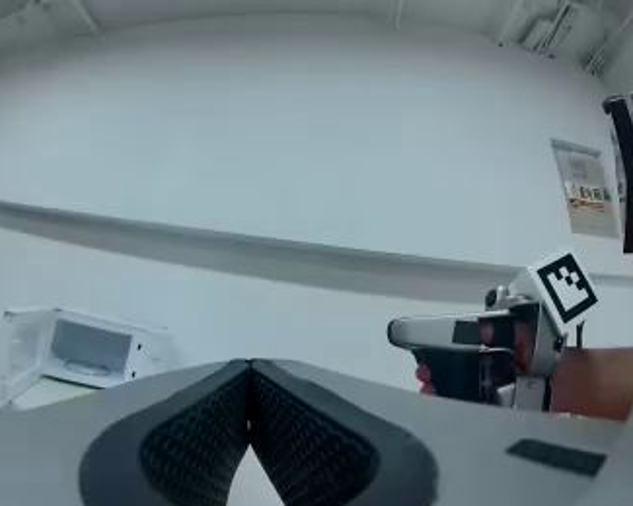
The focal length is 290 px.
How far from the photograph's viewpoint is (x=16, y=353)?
535 millimetres

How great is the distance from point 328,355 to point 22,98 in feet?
9.490

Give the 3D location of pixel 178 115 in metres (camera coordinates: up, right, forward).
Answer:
(0.752, -0.734, 1.366)

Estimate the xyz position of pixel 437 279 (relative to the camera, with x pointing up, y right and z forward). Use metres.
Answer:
(-0.126, 0.562, 1.379)

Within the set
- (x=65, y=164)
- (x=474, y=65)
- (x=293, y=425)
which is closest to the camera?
(x=293, y=425)

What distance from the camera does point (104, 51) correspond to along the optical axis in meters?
1.523

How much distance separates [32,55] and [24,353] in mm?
2950

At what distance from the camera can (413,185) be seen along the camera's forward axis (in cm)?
132.2

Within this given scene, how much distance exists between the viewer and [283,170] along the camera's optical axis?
130.0cm

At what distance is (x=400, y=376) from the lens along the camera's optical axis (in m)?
1.257

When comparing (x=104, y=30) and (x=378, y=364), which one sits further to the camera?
(x=104, y=30)

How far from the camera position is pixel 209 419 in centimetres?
8.2

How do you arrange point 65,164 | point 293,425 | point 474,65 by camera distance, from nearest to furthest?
1. point 293,425
2. point 65,164
3. point 474,65

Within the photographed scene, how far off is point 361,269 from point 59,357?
135.2 cm

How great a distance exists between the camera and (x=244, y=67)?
4.839 feet

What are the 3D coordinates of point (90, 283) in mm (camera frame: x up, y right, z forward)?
(-193, -1179, 1269)

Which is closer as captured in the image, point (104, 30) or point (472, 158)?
point (472, 158)

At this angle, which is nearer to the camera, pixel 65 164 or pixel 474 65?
pixel 65 164

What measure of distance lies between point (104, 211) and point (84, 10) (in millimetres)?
1836

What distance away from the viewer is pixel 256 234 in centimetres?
121.8

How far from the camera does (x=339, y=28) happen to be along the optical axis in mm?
1600

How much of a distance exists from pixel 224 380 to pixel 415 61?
197.0 centimetres

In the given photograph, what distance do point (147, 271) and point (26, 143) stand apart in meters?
1.389
